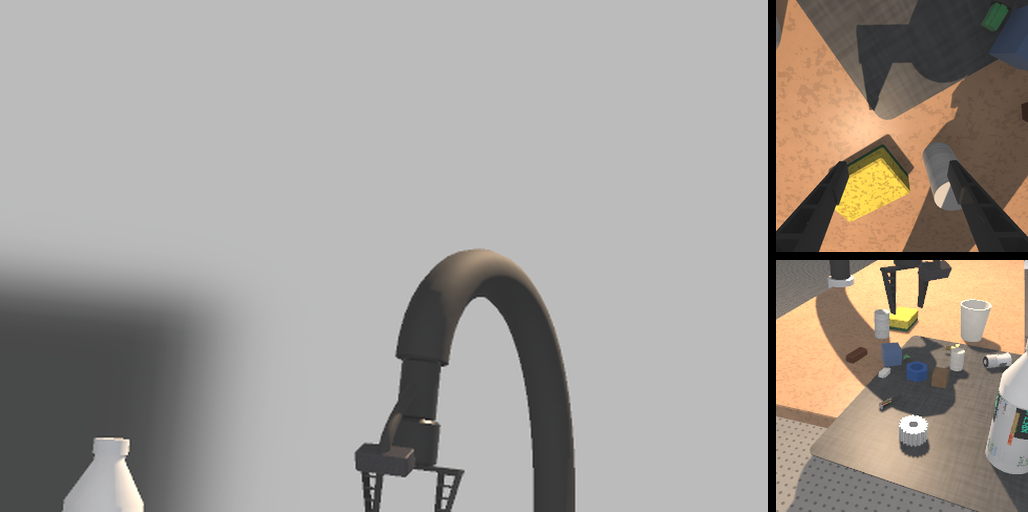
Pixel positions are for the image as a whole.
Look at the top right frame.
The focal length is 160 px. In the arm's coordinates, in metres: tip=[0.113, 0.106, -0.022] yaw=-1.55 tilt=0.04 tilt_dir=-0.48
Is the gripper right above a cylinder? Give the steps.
Cylinder: at (938, 175)
Spot straight below the gripper: (896, 130)
Offset right in the picture ≈ 0.036 m
Offset up in the picture ≈ -0.021 m
Picture right, in the arm's axes = (cos(yaw), sin(yaw)) = (cos(-1.55), sin(-1.55)) = (0.021, -1.000)
Picture up, in the arm's axes = (-sin(yaw), cos(yaw)) = (1.000, 0.021)
Move = offset right × picture right + offset up × picture up = 0.036 × (0.021, -1.000) + (-0.021) × (1.000, 0.021) = (-0.020, -0.036) m
Target = tip + move = (0.113, 0.106) + (-0.020, -0.036) = (0.093, 0.070) m
Length of the move = √((-0.020)² + (-0.036)²) = 0.041 m
Lined up (within 0.02 m)? 0.041 ≥ 0.02, so no
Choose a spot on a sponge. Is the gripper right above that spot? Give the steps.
Sponge: at (872, 183)
Spot straight below the gripper: (896, 130)
Offset right in the picture ≈ -0.026 m
Offset up in the picture ≈ -0.048 m
Picture right, in the arm's axes = (cos(yaw), sin(yaw)) = (cos(-1.55), sin(-1.55)) = (0.021, -1.000)
Picture up, in the arm's axes = (-sin(yaw), cos(yaw)) = (1.000, 0.021)
Move = offset right × picture right + offset up × picture up = -0.026 × (0.021, -1.000) + (-0.048) × (1.000, 0.021) = (-0.049, 0.025) m
Target = tip + move = (0.113, 0.106) + (-0.049, 0.025) = (0.064, 0.131) m
Length of the move = √((-0.049)² + 0.025²) = 0.055 m
Lined up (within 0.02 m)? 0.055 ≥ 0.02, so no
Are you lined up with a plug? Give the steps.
Plug: at (1002, 3)
Spot straight below the gripper: (896, 130)
Offset right in the picture ≈ 0.078 m
Offset up in the picture ≈ 0.109 m
Picture right, in the arm's axes = (cos(yaw), sin(yaw)) = (cos(-1.55), sin(-1.55)) = (0.021, -1.000)
Picture up, in the arm's axes = (-sin(yaw), cos(yaw)) = (1.000, 0.021)
Move = offset right × picture right + offset up × picture up = 0.078 × (0.021, -1.000) + 0.109 × (1.000, 0.021) = (0.111, -0.076) m
Target = tip + move = (0.113, 0.106) + (0.111, -0.076) = (0.224, 0.030) m
Length of the move = √(0.111² + (-0.076)²) = 0.135 m
Lined up (within 0.02 m)? 0.135 ≥ 0.02, so no
